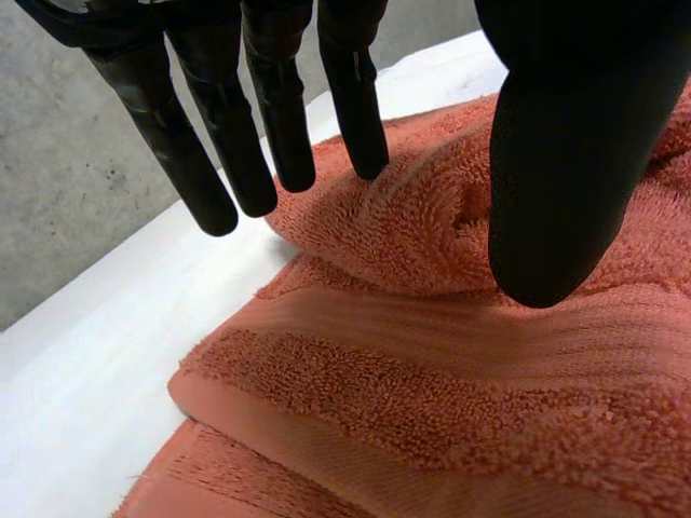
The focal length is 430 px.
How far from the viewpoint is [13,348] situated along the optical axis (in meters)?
0.39

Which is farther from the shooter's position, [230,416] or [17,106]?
[17,106]

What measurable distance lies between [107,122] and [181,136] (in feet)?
1.67

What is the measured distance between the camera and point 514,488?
93 mm

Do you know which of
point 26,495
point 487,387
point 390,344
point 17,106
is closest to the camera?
point 487,387

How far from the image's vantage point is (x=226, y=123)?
0.405 ft

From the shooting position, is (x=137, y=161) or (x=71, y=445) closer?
(x=71, y=445)

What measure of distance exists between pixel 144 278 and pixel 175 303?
0.320 feet

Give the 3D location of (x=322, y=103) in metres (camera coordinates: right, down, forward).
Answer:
(-0.041, -0.274, 0.724)

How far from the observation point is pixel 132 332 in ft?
0.96

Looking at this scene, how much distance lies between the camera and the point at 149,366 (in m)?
0.24

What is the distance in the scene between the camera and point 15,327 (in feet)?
1.49

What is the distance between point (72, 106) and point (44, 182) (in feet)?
0.32

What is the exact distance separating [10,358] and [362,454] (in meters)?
0.39

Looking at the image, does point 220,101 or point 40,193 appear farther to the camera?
point 40,193

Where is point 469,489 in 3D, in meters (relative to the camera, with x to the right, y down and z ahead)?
(0.028, 0.053, 0.097)

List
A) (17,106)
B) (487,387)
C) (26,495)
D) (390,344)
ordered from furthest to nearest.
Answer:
(17,106) > (26,495) > (390,344) > (487,387)

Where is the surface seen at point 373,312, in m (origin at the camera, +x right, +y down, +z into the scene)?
(0.011, 0.020, 0.170)

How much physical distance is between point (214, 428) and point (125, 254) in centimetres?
39.3

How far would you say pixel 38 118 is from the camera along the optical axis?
18.91 inches

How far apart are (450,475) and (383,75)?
0.69 m

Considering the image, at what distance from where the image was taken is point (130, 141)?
552 mm

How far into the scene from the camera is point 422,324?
0.494 feet
